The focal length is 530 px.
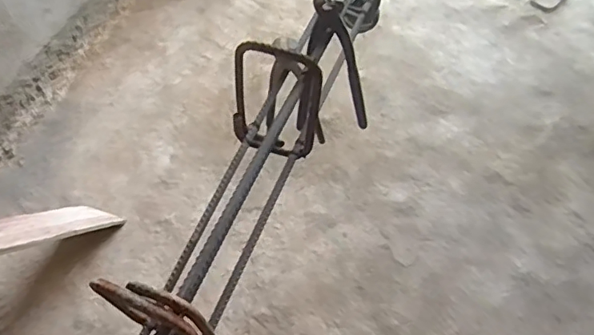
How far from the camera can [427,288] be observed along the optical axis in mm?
1560

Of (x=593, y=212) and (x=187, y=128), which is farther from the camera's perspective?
(x=187, y=128)

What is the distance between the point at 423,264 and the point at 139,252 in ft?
2.972

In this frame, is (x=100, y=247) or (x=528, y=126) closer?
(x=100, y=247)

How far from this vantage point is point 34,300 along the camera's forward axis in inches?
67.19

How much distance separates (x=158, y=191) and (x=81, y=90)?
683 millimetres

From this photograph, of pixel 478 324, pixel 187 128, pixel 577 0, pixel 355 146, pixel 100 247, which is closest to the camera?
pixel 478 324

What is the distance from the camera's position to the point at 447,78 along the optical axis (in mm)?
2091

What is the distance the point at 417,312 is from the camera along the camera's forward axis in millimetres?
1522

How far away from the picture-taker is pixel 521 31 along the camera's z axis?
2.284 m

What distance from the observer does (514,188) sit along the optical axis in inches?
70.05

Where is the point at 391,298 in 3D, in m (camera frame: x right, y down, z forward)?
(0.278, 0.384, 1.540)

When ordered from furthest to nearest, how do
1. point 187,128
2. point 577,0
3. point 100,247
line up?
point 577,0
point 187,128
point 100,247

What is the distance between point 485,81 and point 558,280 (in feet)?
2.795

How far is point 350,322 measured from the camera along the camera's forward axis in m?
1.519

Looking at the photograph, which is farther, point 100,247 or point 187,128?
point 187,128

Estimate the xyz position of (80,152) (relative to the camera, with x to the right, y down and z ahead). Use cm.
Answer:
(-82.4, -5.6, 200.0)

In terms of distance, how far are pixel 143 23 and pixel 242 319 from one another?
1.522 metres

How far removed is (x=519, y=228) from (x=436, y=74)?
729 mm

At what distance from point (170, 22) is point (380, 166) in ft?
4.176

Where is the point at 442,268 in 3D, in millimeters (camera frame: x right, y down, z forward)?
(442, 308, 1598)

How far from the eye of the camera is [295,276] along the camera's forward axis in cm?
159.7

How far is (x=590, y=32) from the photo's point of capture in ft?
7.536
